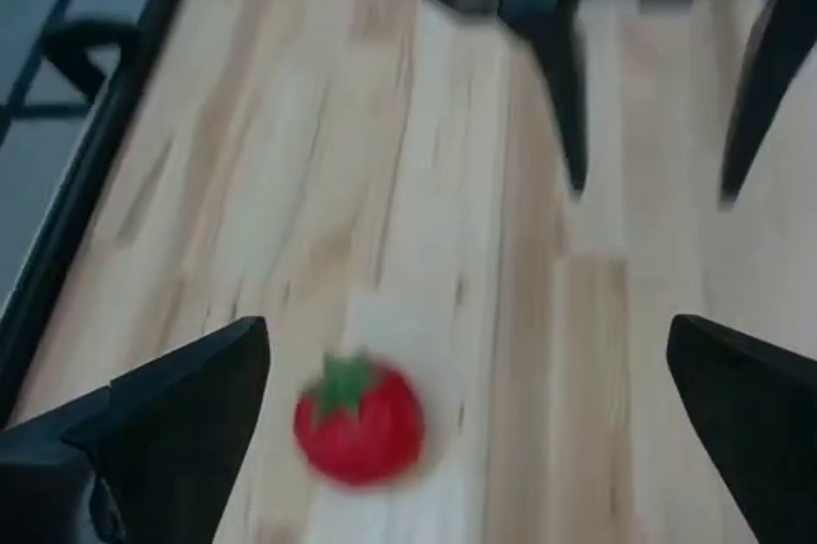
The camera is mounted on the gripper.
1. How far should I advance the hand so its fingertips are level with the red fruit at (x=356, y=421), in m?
Something like 0.121 metres.
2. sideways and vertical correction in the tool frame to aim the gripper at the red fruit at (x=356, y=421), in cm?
The gripper should go 4.1 centimetres to the left and 11.3 centimetres down.
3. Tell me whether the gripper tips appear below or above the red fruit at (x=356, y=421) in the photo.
In the photo, the gripper tips are above the red fruit at (x=356, y=421).
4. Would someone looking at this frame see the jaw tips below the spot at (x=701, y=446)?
No.
